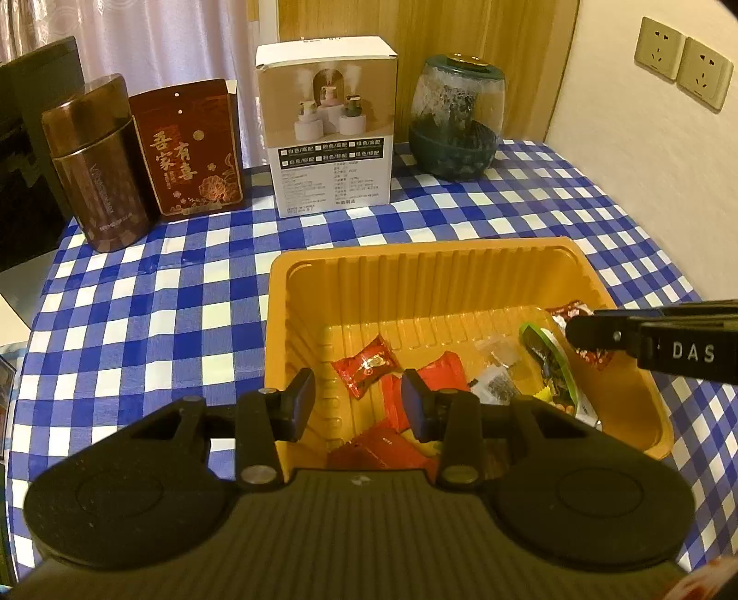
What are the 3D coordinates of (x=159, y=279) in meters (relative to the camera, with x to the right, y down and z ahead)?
(-0.208, -0.014, 0.315)

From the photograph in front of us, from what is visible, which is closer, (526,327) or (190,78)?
(526,327)

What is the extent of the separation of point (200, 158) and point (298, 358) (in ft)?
0.833

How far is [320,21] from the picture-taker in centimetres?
32.9

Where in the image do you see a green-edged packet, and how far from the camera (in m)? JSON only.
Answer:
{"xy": [549, 365], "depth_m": 0.245}

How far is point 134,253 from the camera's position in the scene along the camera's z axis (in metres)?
0.339

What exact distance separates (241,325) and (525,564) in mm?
284

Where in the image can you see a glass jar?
(455,125)

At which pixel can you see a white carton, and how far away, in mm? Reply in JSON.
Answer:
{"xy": [330, 129], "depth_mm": 316}

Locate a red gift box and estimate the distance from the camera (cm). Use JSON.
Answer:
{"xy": [189, 148], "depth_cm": 31.4}

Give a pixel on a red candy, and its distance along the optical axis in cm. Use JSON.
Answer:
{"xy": [367, 365], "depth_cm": 25.3}

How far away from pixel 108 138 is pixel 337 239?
279 mm

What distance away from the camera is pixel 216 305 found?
30.0 cm

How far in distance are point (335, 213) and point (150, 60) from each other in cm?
111.2

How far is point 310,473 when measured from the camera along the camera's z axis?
0.200 feet

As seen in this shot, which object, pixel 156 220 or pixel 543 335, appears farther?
pixel 156 220

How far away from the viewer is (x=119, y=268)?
0.323m

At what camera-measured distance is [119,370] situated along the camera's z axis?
0.244m

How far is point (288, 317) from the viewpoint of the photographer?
8.93 inches

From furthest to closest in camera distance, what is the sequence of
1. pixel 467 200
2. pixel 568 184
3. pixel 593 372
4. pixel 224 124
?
pixel 568 184 → pixel 467 200 → pixel 224 124 → pixel 593 372

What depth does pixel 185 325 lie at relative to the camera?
11.13 inches

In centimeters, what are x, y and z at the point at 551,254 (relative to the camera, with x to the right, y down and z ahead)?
(17.4, -3.5, 27.9)

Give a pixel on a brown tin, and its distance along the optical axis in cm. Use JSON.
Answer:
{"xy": [99, 171], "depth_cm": 27.2}
